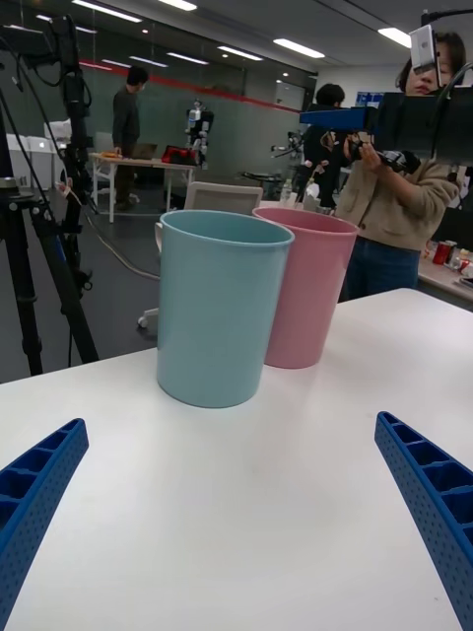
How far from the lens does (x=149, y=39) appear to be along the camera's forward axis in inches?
195.52

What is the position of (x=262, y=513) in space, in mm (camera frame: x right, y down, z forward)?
(25, 181, 357)

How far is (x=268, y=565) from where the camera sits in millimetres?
312

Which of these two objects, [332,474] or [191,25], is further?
[191,25]

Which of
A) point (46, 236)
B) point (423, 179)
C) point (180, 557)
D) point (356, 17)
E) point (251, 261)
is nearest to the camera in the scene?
point (180, 557)

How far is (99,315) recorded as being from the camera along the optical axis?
2.416 m

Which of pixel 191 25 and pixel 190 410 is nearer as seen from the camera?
pixel 190 410

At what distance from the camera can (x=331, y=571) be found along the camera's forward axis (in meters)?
0.317

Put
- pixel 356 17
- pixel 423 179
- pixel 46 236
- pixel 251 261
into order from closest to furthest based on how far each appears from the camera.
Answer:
pixel 251 261, pixel 46 236, pixel 423 179, pixel 356 17

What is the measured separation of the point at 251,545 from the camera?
12.82 inches

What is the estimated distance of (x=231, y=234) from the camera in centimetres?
53.5

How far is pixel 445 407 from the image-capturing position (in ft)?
1.859

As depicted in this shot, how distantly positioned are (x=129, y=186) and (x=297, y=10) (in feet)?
9.337

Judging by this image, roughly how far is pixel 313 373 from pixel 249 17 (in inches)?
223.36

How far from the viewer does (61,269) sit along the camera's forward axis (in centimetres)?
70.5

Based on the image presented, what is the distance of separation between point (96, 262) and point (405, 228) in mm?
2462

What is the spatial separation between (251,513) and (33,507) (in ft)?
0.937

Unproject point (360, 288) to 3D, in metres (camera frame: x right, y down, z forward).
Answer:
(0.515, -0.120, 1.592)

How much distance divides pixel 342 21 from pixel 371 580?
19.243 feet

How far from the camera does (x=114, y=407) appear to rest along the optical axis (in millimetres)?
457

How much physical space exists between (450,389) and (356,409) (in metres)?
0.201

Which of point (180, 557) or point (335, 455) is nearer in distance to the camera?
point (180, 557)

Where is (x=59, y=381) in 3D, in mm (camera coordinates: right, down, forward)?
(-221, 80, 486)
